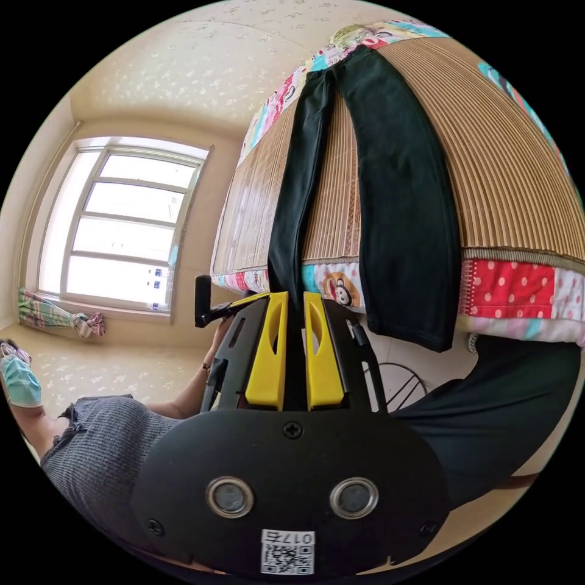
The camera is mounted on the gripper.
[INFO] the spot at pixel [295, 283] vs the spot at pixel [206, 251] farther: The spot at pixel [206, 251].
[INFO] the spot at pixel [313, 248] / the spot at pixel [371, 322] distance: 0.138 m.
[INFO] the spot at pixel [371, 322] camera distance: 0.188 m.
[INFO] lens-to-spot at pixel [426, 203] distance: 0.115 m.
[INFO] measured depth of the spot at pixel [313, 248]: 0.254 m.
[INFO] line length the spot at pixel [282, 166] to the spot at pixel [426, 203]: 0.430 m.
[INFO] viewer distance to the spot at pixel [228, 165]: 1.226 m.
[INFO] the spot at pixel [282, 166] distance from lens: 0.398 m.
